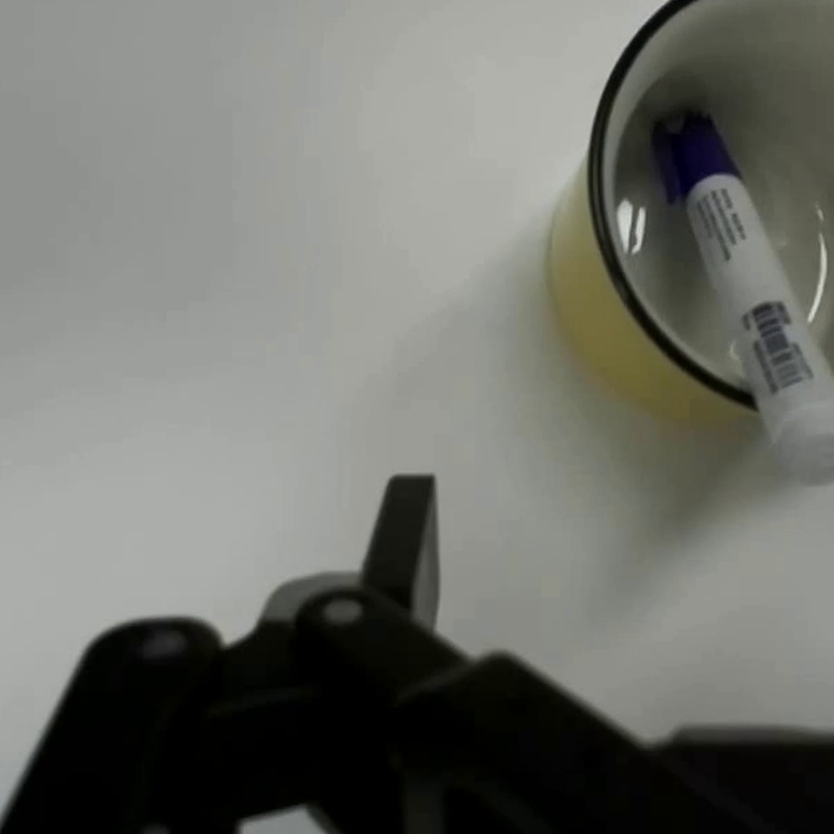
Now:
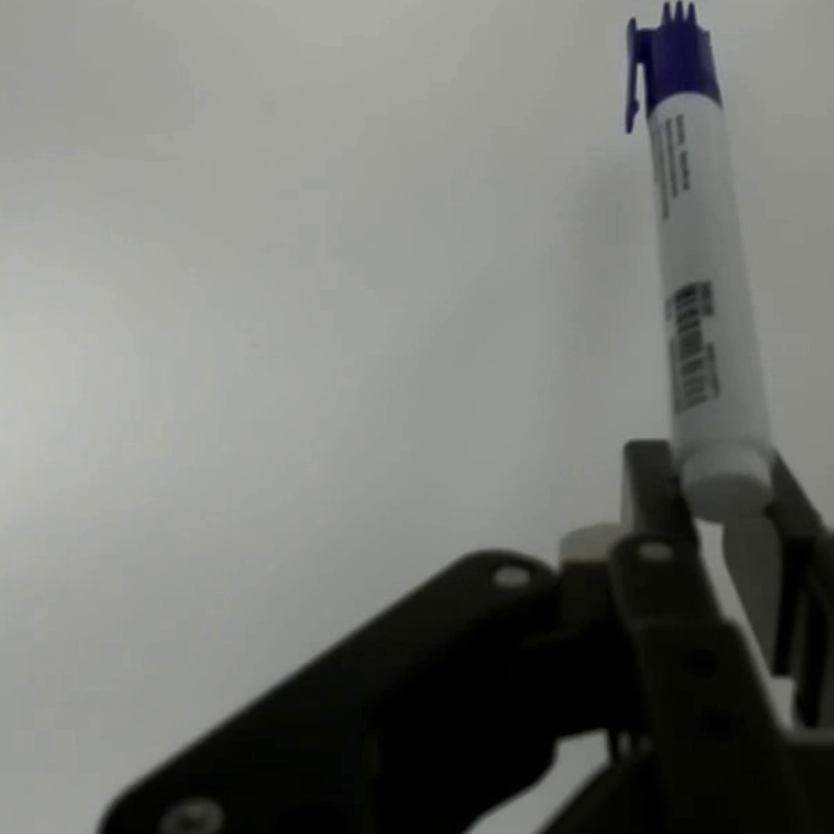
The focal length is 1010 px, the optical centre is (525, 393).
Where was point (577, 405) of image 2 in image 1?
out of view
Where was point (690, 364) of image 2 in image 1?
moved
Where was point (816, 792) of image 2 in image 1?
on the gripper
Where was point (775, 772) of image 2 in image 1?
on the gripper
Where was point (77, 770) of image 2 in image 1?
out of view
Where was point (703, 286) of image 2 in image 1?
moved
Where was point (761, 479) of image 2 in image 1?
on the gripper
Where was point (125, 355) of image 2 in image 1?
out of view
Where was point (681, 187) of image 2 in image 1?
moved
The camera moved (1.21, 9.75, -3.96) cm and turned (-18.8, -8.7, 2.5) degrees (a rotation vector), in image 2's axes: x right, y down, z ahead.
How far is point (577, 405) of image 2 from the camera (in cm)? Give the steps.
Same point in image 1: out of view, so can't triangulate
Depth ≈ 35.1 cm
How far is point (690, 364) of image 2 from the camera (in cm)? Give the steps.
Same point in image 1: it moved, so can't triangulate
Depth ≈ 16.1 cm
